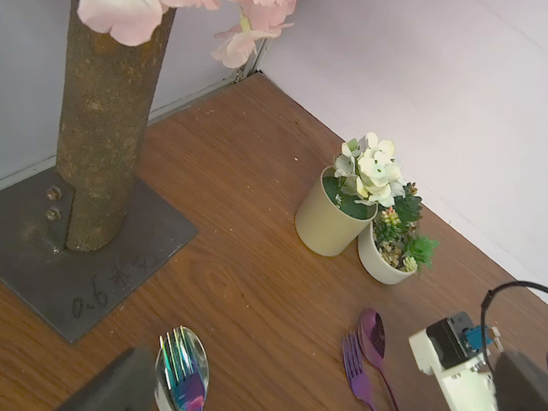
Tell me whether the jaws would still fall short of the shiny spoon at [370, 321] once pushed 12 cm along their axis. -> yep
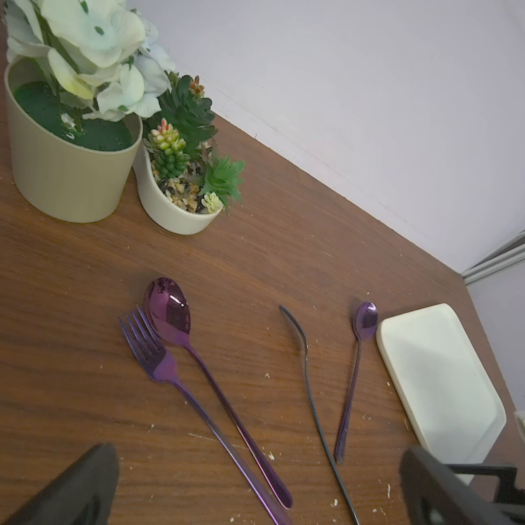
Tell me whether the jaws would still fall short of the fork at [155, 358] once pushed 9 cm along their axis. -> yep
